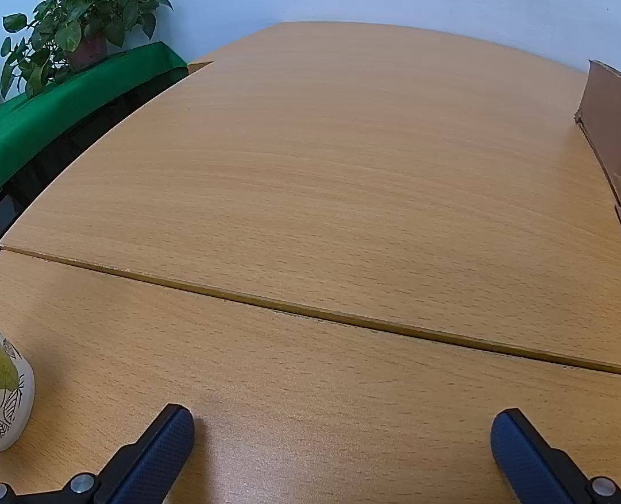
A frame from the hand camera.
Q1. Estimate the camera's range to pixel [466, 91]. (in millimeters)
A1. 317 mm from the camera.

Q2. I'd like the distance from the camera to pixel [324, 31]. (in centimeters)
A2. I'd say 57.9 cm.

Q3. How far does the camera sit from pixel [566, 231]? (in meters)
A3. That's 0.163 m.

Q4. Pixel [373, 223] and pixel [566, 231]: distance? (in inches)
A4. About 4.5 in.

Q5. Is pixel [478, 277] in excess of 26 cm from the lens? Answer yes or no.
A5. No

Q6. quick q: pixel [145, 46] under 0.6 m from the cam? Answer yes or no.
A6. No

